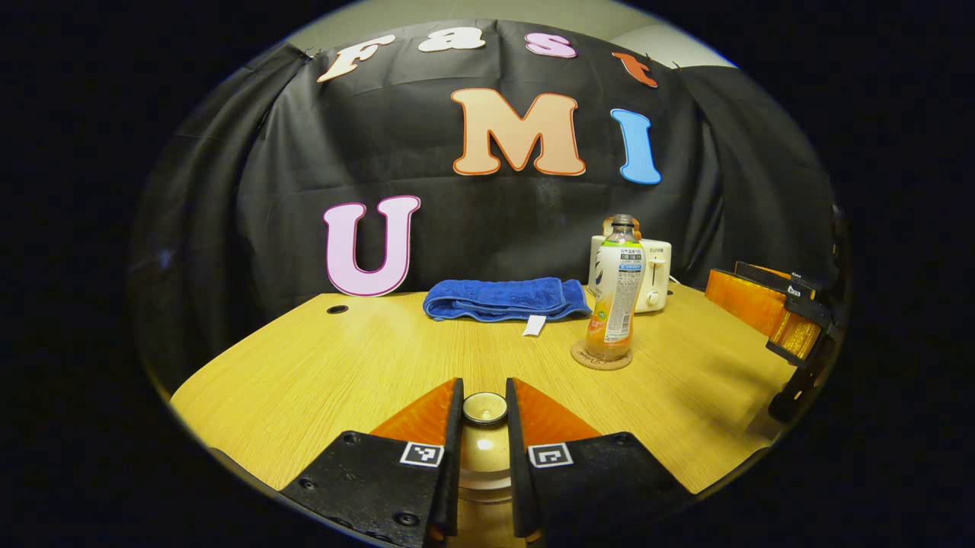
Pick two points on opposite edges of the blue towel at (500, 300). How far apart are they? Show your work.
Actual size ≈ 34.0 cm
Edges: (423, 302), (584, 298)
Apparent size = √((584 - 423)² + (302 - 298)²) = 161 px
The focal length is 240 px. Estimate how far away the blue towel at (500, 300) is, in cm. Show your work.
Distance = focal length · actual size / apparent size = 240 · 34.0 / 161 = 50.7 cm
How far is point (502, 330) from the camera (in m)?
0.41
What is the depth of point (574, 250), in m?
0.62
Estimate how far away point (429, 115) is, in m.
0.52
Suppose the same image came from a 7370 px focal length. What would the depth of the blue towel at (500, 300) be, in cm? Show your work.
Distance = focal length · actual size / apparent size = 7370 · 34.0 / 161 = 1556.4 cm
